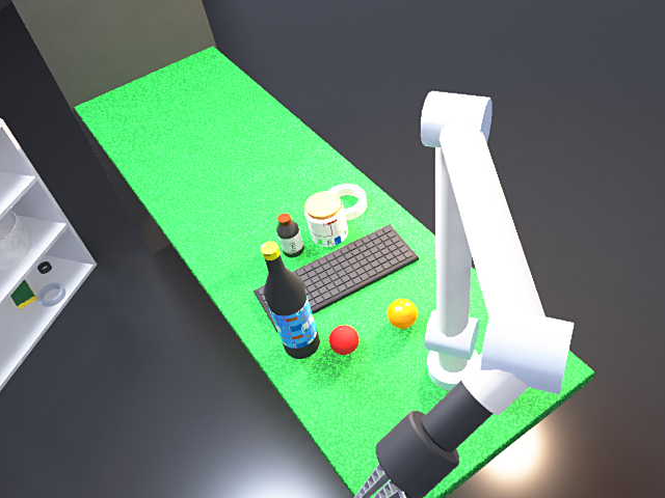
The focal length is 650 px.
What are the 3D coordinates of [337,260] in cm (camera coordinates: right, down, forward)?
(1.1, 2.7, 149.4)

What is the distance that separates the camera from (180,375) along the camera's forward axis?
87.78 inches

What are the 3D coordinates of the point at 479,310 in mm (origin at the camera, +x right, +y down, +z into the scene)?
(310, 130, 1355)

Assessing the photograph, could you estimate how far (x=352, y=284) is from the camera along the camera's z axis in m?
1.44

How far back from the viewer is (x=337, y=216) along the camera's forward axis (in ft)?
4.88

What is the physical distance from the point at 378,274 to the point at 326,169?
0.41 meters

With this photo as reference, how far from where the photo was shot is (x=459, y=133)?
845 mm

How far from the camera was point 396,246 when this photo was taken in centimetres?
149.5

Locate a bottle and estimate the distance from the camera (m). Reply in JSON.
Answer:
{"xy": [289, 306], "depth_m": 1.219}

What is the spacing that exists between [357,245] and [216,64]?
1.00 metres

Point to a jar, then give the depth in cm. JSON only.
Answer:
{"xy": [326, 219], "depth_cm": 148.1}

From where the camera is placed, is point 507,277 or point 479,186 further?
point 479,186

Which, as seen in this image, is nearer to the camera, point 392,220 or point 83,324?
point 392,220

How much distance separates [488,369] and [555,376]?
0.07 meters

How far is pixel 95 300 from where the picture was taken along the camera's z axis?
252.4cm

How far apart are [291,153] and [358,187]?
27.2 centimetres

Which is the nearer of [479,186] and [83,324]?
[479,186]

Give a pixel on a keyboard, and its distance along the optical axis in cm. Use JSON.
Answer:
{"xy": [350, 269], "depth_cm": 146.7}

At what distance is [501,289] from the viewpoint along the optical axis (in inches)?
27.37

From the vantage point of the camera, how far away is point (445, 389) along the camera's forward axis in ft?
4.07
